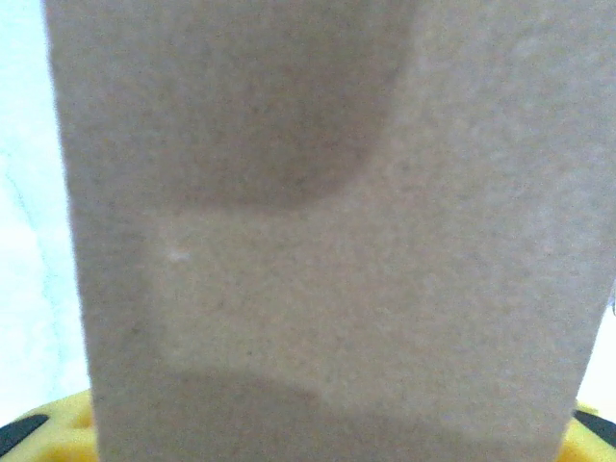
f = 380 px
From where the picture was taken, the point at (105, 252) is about 4.3 centimeters away.
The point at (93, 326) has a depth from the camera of 4.7 centimeters.
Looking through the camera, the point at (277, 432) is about 5.0 centimeters away.
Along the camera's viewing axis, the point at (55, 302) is 19.3 centimeters out.
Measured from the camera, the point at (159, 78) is 3.9 centimeters away.
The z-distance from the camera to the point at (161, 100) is 3.9 centimeters.
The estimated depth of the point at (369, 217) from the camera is 4.1 centimeters.
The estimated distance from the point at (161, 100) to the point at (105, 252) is 1.9 centimeters.
